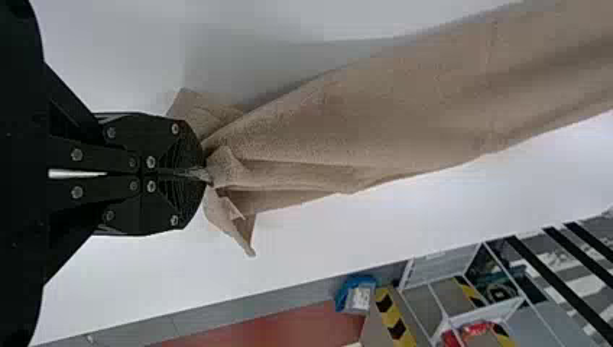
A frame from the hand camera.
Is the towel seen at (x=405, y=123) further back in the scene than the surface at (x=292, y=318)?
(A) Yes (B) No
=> B
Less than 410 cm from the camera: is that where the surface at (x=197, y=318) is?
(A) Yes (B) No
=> A
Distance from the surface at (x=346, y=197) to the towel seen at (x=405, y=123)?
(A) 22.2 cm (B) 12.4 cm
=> B
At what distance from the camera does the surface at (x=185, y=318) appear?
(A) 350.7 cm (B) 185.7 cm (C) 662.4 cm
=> B
